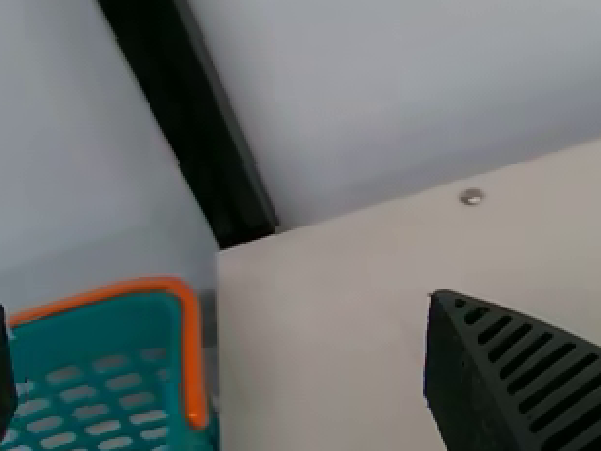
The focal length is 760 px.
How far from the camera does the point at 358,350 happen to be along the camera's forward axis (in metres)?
0.41

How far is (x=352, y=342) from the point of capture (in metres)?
0.42

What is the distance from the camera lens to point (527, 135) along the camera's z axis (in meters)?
0.52

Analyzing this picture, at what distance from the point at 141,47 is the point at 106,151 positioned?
0.11 metres

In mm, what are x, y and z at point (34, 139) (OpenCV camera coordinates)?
(-172, -55, 494)

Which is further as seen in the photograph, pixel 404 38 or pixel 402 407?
pixel 404 38

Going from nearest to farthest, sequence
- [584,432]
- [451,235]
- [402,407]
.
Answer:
[584,432] → [402,407] → [451,235]

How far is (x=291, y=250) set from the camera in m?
0.48

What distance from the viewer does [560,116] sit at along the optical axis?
51.6 centimetres

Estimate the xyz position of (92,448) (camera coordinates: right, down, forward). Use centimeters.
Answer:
(-14.0, 14.9, 49.4)

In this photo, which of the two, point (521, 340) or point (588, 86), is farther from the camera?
point (588, 86)

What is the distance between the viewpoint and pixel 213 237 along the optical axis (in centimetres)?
50.4

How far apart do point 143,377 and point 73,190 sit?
0.15 meters

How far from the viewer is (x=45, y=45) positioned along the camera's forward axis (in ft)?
1.49

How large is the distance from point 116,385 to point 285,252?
134 mm

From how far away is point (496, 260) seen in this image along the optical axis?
0.43 m

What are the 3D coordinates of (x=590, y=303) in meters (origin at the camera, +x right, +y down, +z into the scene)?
(0.149, 0.041, 0.393)

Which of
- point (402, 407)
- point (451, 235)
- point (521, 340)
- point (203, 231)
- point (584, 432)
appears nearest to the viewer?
point (584, 432)

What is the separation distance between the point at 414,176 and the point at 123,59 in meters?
0.21

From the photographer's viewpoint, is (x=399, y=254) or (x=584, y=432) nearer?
(x=584, y=432)

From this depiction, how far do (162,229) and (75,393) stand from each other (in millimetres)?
140

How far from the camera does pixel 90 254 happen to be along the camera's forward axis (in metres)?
0.56

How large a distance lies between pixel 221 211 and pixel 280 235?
4.0cm
